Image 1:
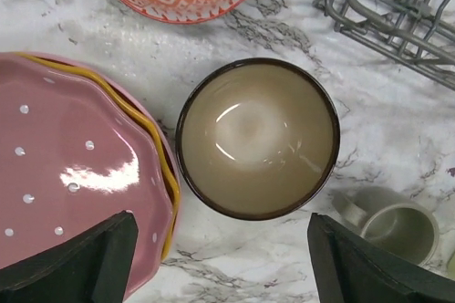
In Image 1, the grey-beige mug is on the right.
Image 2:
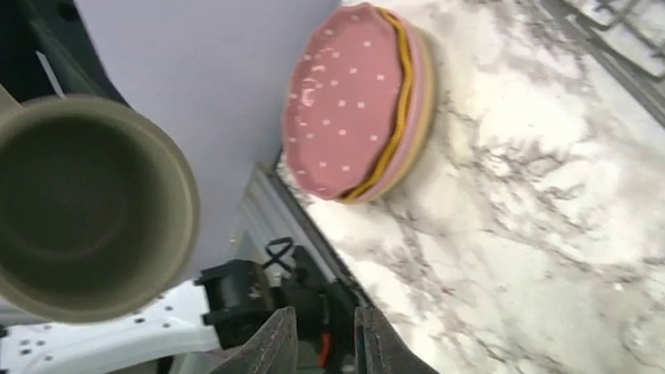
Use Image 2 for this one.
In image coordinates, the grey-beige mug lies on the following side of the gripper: left.
